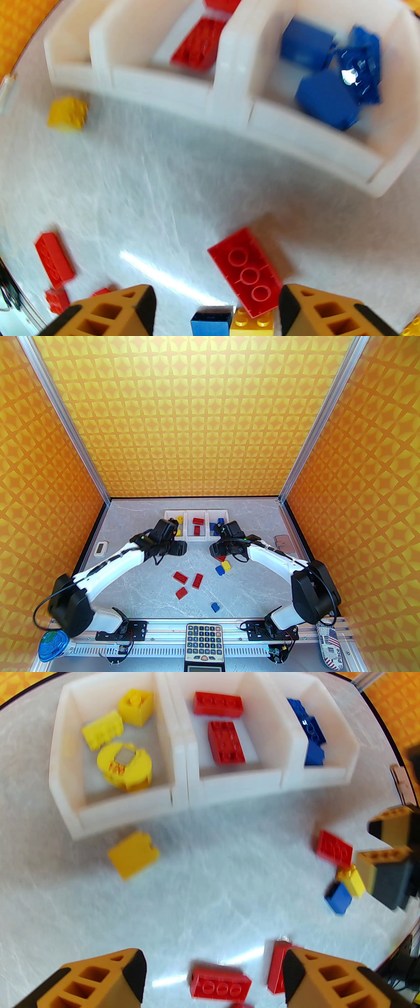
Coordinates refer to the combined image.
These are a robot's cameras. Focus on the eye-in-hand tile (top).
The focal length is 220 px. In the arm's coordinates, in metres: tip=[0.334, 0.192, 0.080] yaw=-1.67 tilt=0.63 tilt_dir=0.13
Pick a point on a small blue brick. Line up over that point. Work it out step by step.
Small blue brick: pixel (211, 323)
Spot straight below the gripper: (229, 262)
Offset right in the picture ≈ -0.014 m
Offset up in the picture ≈ -0.057 m
Picture right, in the arm's axes = (cos(yaw), sin(yaw)) = (cos(-1.67), sin(-1.67)) = (-0.099, -0.995)
Picture up, in the arm's axes = (-sin(yaw), cos(yaw)) = (0.995, -0.099)
Move = offset right × picture right + offset up × picture up = -0.014 × (-0.099, -0.995) + (-0.057) × (0.995, -0.099) = (-0.055, 0.020) m
Goal = tip + move = (0.334, 0.192) + (-0.055, 0.020) = (0.279, 0.212) m
Distance to move = √((-0.055)² + 0.020²) = 0.059 m
Already lined up (within 0.02 m)? 0.059 ≥ 0.02, so no
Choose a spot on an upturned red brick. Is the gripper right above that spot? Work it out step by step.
Upturned red brick: pixel (249, 273)
Spot straight below the gripper: (229, 262)
Offset right in the picture ≈ 0.015 m
Offset up in the picture ≈ -0.008 m
Picture right, in the arm's axes = (cos(yaw), sin(yaw)) = (cos(-1.67), sin(-1.67)) = (-0.099, -0.995)
Picture up, in the arm's axes = (-sin(yaw), cos(yaw)) = (0.995, -0.099)
Move = offset right × picture right + offset up × picture up = 0.015 × (-0.099, -0.995) + (-0.008) × (0.995, -0.099) = (-0.009, -0.014) m
Goal = tip + move = (0.334, 0.192) + (-0.009, -0.014) = (0.325, 0.178) m
Distance to move = √((-0.009)² + (-0.014)²) = 0.017 m
Lined up (within 0.02 m)? 0.017 < 0.02, so yes
